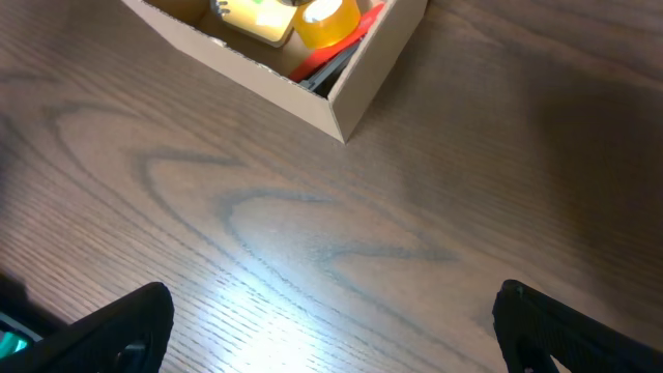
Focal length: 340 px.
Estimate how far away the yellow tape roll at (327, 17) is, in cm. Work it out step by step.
Physical size ~ 5.1 cm
Edge pixels: (294, 24), (357, 24)
Apparent size = 357 - 294 = 63 px
Distance from the camera = focal length * physical size / apparent size = 340 * 5.1 / 63 = 27.5 cm
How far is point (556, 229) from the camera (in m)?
0.260
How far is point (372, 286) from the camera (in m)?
0.274
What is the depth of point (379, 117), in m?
0.289
